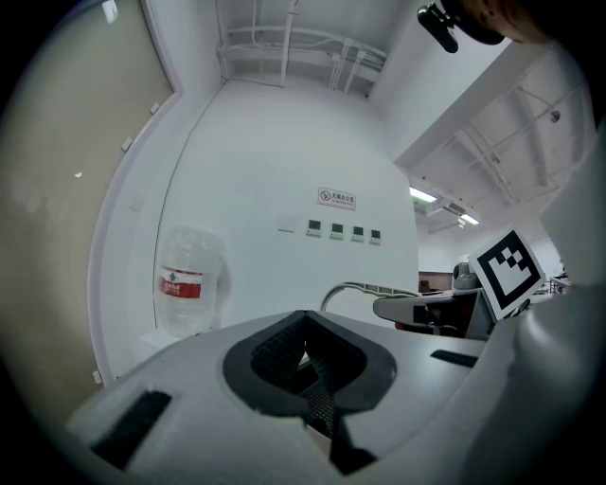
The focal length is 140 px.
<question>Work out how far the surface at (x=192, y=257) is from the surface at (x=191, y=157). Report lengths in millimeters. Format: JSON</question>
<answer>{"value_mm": 809}</answer>
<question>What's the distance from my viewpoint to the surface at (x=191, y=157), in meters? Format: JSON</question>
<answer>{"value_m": 0.765}</answer>
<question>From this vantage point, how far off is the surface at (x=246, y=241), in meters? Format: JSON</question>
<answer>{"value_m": 0.721}</answer>
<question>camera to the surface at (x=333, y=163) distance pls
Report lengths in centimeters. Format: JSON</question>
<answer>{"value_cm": 91.2}</answer>
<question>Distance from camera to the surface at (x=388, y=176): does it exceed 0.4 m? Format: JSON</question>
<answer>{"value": true}</answer>
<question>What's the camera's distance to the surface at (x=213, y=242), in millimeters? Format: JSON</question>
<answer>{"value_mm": 508}</answer>
